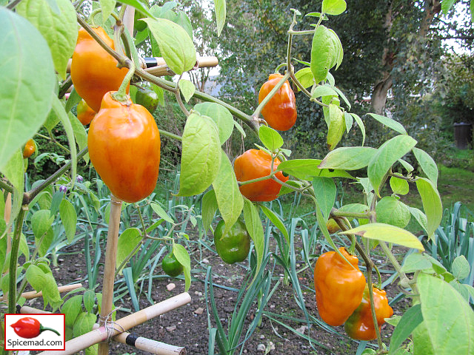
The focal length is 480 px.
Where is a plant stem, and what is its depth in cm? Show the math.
Pixel: (15, 259)
Opposite edges: (9, 312), (23, 205)
Apparent size = √((23 - 9)² + (312 - 205)²) = 108 px
Real size ≈ 9.2 cm
Depth = focal length × real size / apparent size = 480 × 9.2 / 108 = 40.9 cm
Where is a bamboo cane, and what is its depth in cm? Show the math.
Pixel: (59, 289)
Opposite edges: (21, 296), (81, 285)
Apparent size = √((81 - 21)² + (296 - 285)²) = 61 px
Real size ≈ 8.2 cm
Depth = focal length × real size / apparent size = 480 × 8.2 / 61 = 64.5 cm
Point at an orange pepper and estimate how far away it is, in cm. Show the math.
Pixel: (338, 286)
Opposite edges: (336, 325), (339, 248)
Apparent size = √((339 - 336)² + (325 - 248)²) = 77 px
Real size ≈ 6.8 cm
Depth = focal length × real size / apparent size = 480 × 6.8 / 77 = 42.4 cm
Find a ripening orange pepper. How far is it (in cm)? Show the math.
Pixel: (125, 149)
Opposite edges: (112, 92), (136, 201)
Apparent size = √((136 - 112)² + (201 - 92)²) = 112 px
Real size ≈ 6.4 cm
Depth = focal length × real size / apparent size = 480 × 6.4 / 112 = 27.4 cm
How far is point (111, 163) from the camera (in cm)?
27.0
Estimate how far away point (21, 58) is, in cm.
19.8
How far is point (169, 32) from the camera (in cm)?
28.8
